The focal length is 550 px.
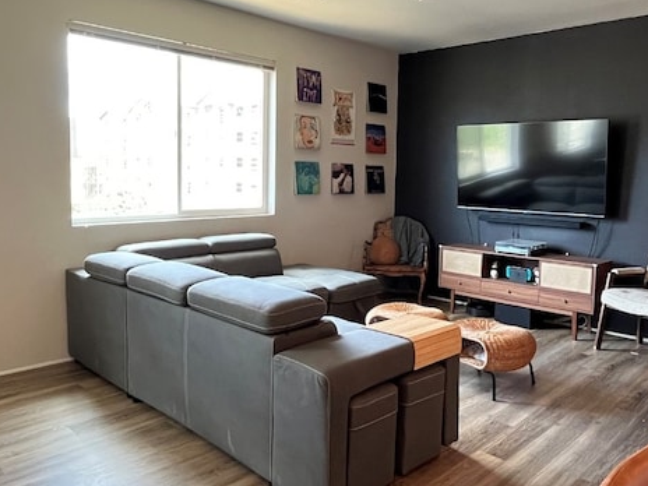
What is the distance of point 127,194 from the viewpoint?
4.06 m

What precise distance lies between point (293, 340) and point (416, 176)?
399cm

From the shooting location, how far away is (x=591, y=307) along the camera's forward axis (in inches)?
168

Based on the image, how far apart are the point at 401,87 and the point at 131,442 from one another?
4490 mm

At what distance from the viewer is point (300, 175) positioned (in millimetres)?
5036

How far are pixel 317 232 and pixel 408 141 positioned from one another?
5.04 ft

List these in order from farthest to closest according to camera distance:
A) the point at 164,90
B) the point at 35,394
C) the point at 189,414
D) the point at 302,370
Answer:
the point at 164,90, the point at 35,394, the point at 189,414, the point at 302,370

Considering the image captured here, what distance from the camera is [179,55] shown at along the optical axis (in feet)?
13.7

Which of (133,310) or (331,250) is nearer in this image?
(133,310)

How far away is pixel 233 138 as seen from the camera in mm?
4667

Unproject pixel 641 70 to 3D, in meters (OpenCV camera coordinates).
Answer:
(2.52, -1.37, 4.22)

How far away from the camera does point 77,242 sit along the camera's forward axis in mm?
3739

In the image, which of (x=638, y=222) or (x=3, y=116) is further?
(x=638, y=222)

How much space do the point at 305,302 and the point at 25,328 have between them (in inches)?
88.1

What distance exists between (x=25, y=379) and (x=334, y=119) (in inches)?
130

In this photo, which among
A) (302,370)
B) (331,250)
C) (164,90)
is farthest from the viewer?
(331,250)

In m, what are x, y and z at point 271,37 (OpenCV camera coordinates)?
(-0.44, -1.76, 4.66)

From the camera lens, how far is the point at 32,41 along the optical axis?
3.43 metres

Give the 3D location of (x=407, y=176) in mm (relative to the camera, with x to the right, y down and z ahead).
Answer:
(911, -726, 5975)

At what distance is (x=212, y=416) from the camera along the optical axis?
2510 mm

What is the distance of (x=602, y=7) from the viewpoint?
3993mm

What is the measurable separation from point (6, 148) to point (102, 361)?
139 centimetres
